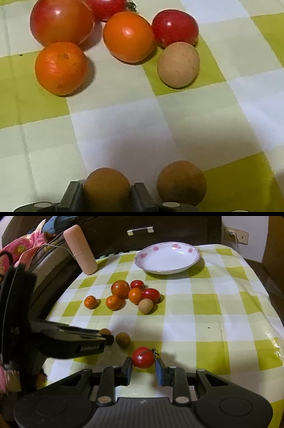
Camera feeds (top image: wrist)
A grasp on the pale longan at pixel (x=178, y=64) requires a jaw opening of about 3 cm.
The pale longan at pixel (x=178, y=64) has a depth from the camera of 20 cm.
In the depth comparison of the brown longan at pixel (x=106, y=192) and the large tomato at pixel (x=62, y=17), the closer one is the brown longan.
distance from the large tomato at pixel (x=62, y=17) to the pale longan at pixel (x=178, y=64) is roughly 8 cm
